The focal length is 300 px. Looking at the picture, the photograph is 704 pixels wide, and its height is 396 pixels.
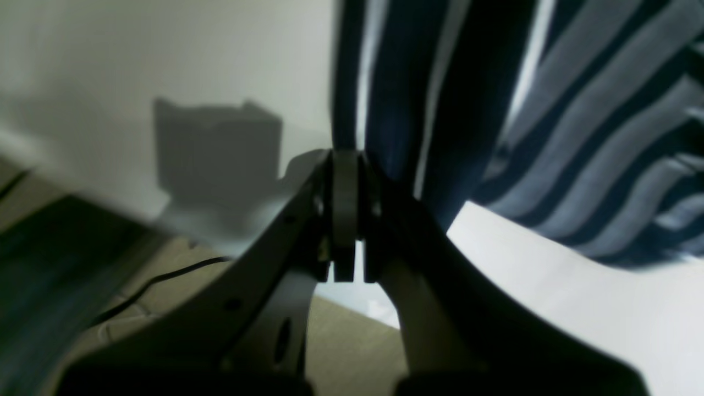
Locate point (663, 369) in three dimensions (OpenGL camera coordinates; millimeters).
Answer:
(208, -115, -197)

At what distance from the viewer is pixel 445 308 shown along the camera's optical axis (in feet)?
0.177

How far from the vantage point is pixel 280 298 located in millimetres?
62

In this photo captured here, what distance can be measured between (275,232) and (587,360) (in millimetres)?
63

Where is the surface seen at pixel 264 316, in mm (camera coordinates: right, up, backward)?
(-16, -21, -55)

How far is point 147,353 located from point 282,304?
2.6cm

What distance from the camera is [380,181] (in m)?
0.092

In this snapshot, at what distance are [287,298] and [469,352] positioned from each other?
0.038 m

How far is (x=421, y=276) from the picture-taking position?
6.3cm

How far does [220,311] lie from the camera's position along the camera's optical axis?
52mm

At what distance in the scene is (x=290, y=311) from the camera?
70 millimetres

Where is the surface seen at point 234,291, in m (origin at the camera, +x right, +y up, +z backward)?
(-0.023, -0.018, -0.057)

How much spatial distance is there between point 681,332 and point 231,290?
10.56 inches

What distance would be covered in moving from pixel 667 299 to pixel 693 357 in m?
0.077

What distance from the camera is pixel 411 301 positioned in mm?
70

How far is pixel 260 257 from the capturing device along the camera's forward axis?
0.216ft

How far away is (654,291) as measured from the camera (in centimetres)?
16.4
